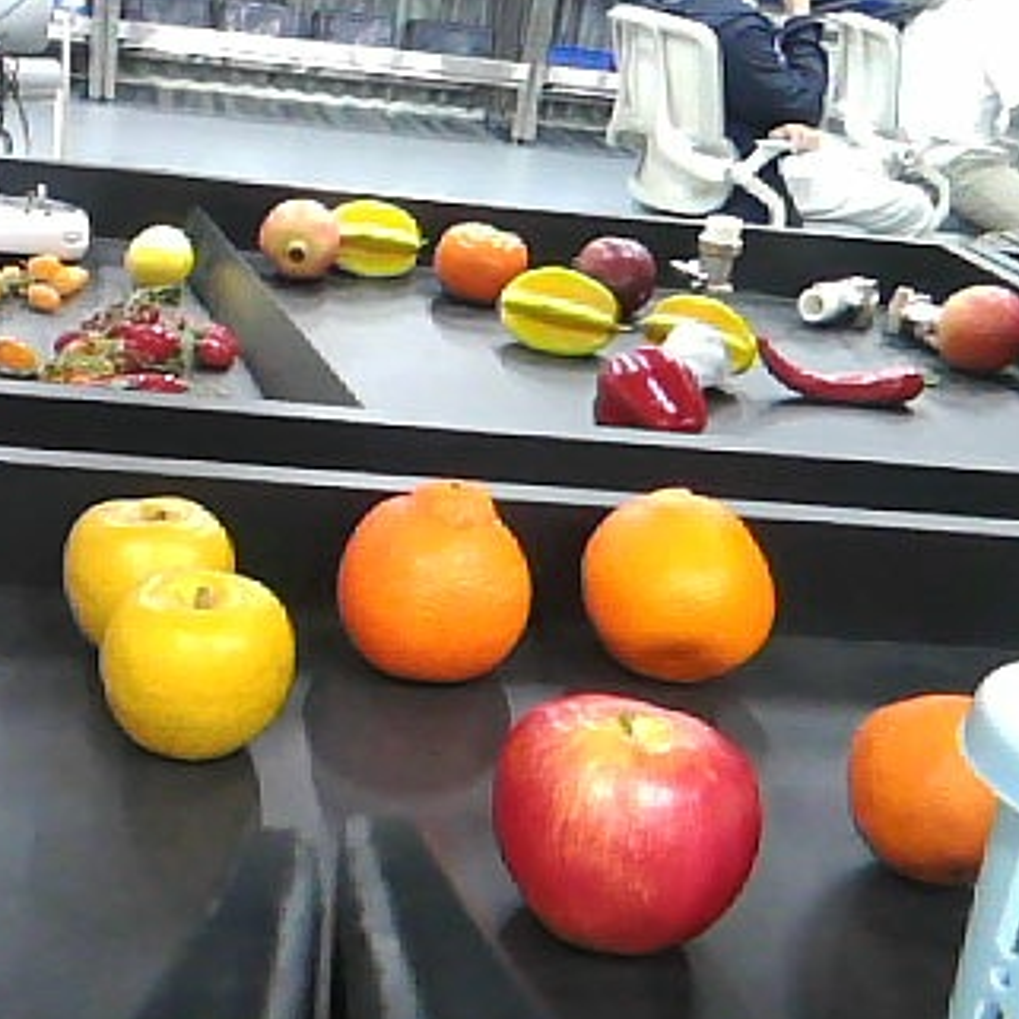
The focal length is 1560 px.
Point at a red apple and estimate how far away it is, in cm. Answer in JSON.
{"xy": [623, 801], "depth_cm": 55.1}
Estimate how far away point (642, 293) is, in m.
1.497
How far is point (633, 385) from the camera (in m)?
1.116
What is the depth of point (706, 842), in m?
0.554
